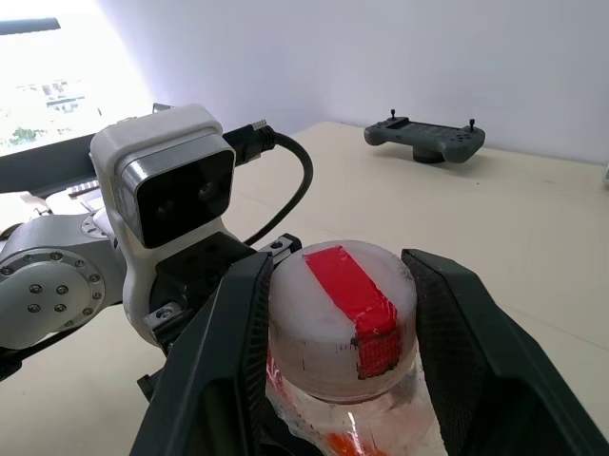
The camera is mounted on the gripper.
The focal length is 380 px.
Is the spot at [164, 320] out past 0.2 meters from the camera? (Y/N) N.
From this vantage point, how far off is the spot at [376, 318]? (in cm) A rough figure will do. 8 centimeters.
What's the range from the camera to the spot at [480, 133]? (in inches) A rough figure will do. 23 inches.
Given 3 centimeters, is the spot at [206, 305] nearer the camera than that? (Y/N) N.
